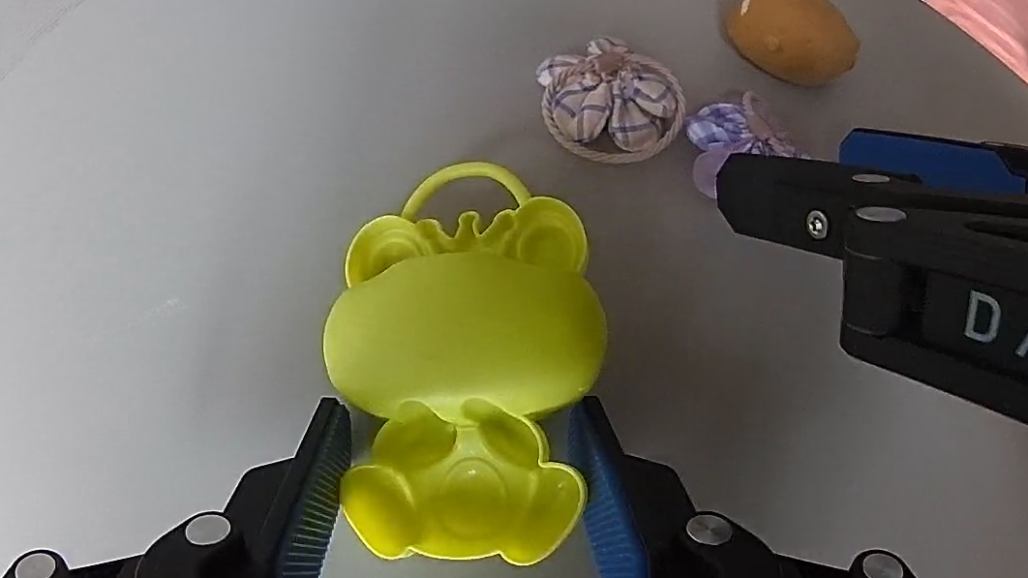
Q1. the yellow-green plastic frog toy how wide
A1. 52 millimetres

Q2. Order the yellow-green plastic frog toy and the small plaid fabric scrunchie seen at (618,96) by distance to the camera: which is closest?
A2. the yellow-green plastic frog toy

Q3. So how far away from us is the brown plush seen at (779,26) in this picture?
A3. 148 millimetres

